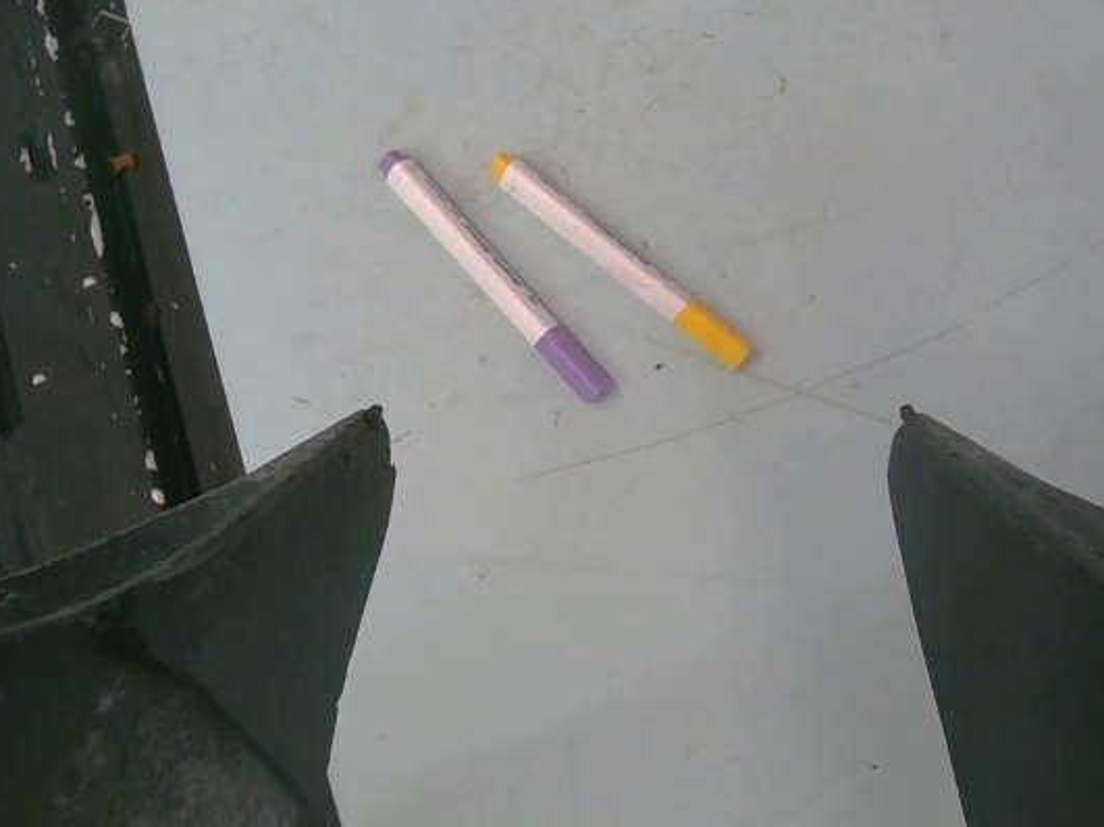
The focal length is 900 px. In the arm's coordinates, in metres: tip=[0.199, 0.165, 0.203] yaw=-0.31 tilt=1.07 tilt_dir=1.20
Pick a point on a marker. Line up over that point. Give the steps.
Marker: at (552, 339)
Going straight down, the gripper lands at: (586, 463)
Offset right in the picture ≈ -0.013 m
Offset up in the picture ≈ 0.045 m
Picture right, in the arm's axes = (cos(yaw), sin(yaw)) = (cos(-0.31), sin(-0.31)) = (0.952, -0.305)
Picture up, in the arm's axes = (-sin(yaw), cos(yaw)) = (0.305, 0.952)
Move = offset right × picture right + offset up × picture up = -0.013 × (0.952, -0.305) + 0.045 × (0.305, 0.952) = (0.001, 0.047) m
Target = tip + move = (0.199, 0.165) + (0.001, 0.047) = (0.200, 0.212) m
Distance to move = √(0.001² + 0.047²) = 0.047 m
Lined up before moving (within 0.02 m)? 0.047 ≥ 0.02, so no
